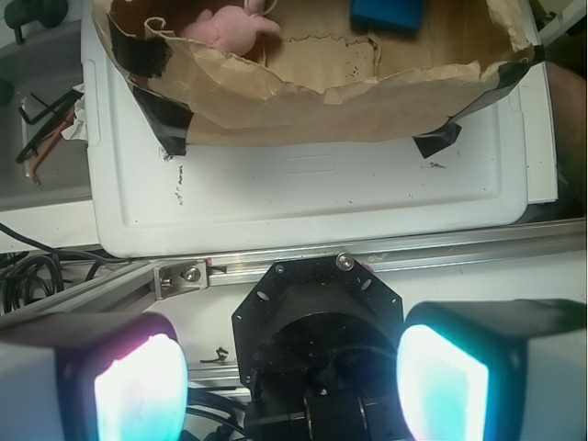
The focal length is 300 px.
The metal rail located at (440, 247) is less than 5 in from camera, true? Write 1 for yes and 0 for no. Answer: 0
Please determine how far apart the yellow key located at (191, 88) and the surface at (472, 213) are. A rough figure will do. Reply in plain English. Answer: I can't answer that: there isn't a yellow key in the photo.
Report the point-to-point distance between the surface at (234, 381) and the block located at (387, 14). A rough figure will do. Reply in plain English. Answer: Straight line: 14 in.
